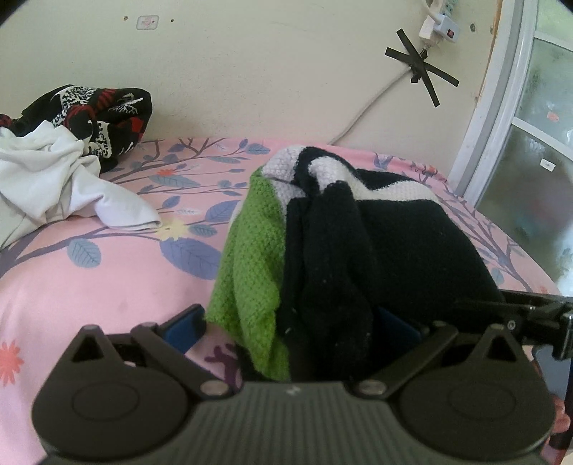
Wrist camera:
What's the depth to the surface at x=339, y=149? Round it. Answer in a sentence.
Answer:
The surface at x=339, y=149 has a depth from the camera of 48 centimetres.
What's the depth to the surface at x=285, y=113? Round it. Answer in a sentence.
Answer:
The surface at x=285, y=113 has a depth from the camera of 42 centimetres.
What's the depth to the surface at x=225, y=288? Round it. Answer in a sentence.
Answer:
The surface at x=225, y=288 has a depth from the camera of 12 centimetres.
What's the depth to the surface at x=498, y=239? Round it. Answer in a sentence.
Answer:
The surface at x=498, y=239 has a depth from the camera of 38 centimetres.
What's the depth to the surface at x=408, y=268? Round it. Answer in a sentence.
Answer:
The surface at x=408, y=268 has a depth from the camera of 13 centimetres.
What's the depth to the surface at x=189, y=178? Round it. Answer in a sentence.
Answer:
The surface at x=189, y=178 has a depth from the camera of 30 centimetres.
